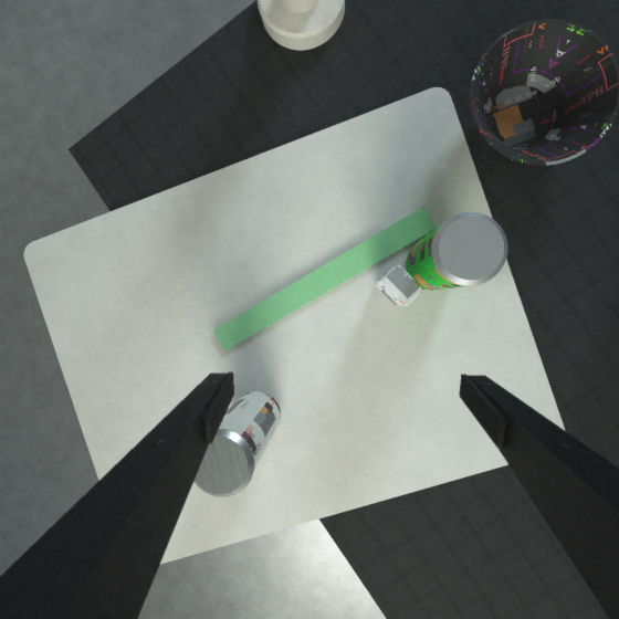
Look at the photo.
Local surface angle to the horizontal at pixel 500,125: 0°
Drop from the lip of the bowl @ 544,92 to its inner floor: 4.7 cm
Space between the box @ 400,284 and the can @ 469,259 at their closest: 1.0 cm
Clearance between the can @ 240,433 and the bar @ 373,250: 5.2 cm
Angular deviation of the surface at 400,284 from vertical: 90°
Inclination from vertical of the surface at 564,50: 32°
